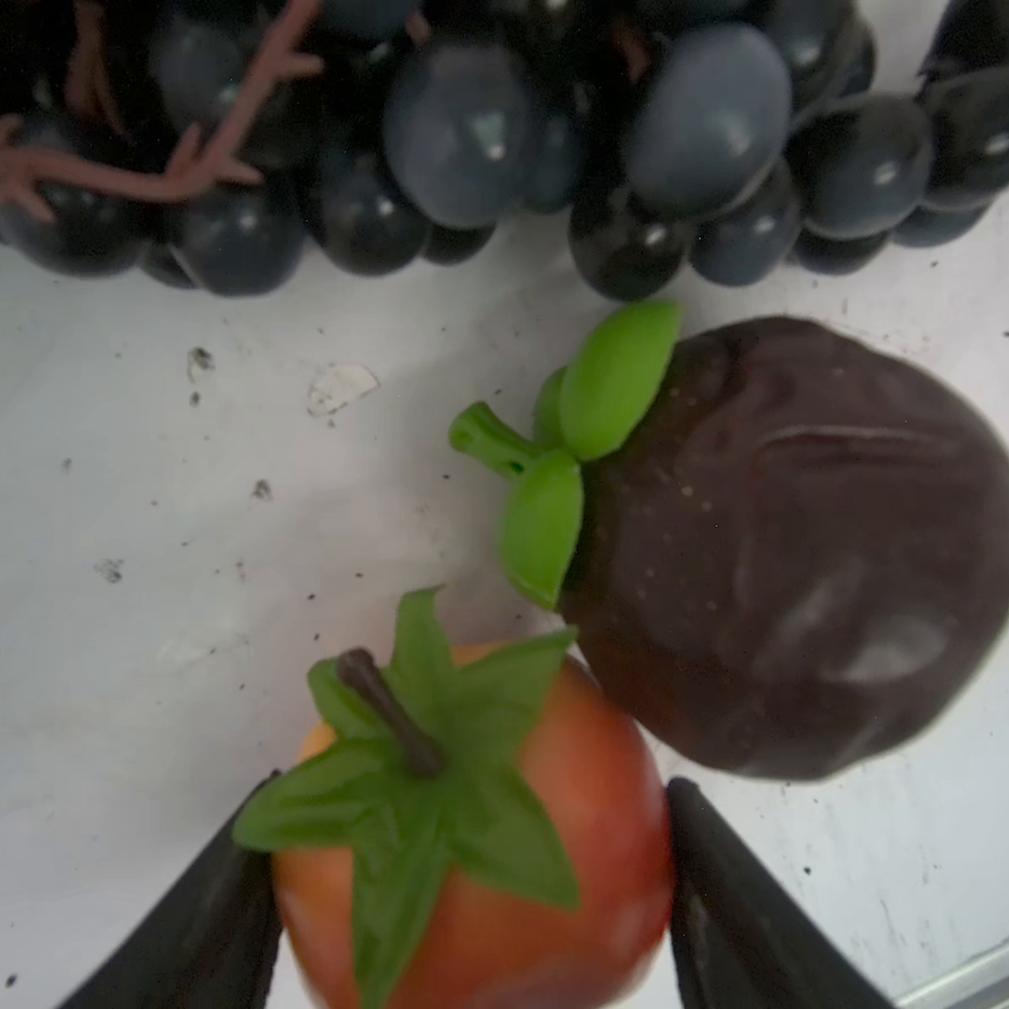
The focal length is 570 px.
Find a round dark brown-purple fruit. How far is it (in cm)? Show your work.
Location: (796, 557)
Endpoints: (654, 735), (930, 374)
Span in pixels = √((930 - 654)² + (735 - 374)²) = 454 px
Actual span ≈ 5.1 cm
Depth = focal length · actual span / span in pixels = 570 · 5.1 / 454 = 6.4 cm
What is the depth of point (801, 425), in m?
0.06
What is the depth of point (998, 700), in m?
0.13
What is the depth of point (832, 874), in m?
0.14
